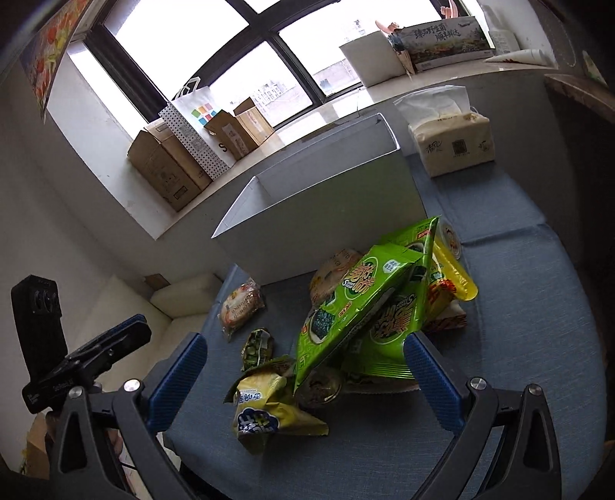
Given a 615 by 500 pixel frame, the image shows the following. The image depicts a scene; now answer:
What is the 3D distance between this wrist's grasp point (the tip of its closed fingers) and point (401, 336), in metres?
0.073

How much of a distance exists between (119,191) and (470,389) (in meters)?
1.141

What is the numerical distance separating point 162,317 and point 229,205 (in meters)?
0.967

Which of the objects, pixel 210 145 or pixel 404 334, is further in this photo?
pixel 210 145

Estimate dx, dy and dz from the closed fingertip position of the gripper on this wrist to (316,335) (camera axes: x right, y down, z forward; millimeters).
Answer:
(11, 25, 73)

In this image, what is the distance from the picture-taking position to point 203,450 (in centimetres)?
22.3

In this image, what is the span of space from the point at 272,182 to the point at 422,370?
0.463 meters

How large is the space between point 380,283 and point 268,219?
174mm

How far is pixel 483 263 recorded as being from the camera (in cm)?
19.5

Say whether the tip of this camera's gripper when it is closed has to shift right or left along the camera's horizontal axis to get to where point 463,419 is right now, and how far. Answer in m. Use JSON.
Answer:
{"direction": "right", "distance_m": 0.051}

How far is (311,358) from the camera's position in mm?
183

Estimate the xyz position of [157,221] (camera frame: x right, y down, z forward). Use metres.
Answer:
(-0.650, -0.200, 0.896)

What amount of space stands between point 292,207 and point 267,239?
0.220 ft

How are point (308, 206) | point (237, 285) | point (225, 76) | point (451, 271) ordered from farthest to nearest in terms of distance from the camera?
point (225, 76) → point (237, 285) → point (308, 206) → point (451, 271)

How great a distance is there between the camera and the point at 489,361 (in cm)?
13.8

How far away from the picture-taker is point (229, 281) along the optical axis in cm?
48.4

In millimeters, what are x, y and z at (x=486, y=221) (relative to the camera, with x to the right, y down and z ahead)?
(223, -55, 220)

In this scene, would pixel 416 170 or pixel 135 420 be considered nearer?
pixel 135 420

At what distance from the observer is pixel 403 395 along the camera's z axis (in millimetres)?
168

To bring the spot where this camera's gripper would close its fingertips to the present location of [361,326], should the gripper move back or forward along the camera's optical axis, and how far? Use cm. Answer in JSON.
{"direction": "forward", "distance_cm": 5.1}

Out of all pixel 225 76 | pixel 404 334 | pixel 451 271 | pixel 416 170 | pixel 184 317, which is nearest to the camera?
pixel 404 334

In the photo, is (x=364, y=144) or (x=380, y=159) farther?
(x=364, y=144)

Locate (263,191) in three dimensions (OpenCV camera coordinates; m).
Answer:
(-0.084, -0.161, 0.487)

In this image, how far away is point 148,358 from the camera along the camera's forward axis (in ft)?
3.398

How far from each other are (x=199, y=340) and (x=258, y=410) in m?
0.115

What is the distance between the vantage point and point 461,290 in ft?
0.525

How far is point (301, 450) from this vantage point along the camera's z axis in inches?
6.95
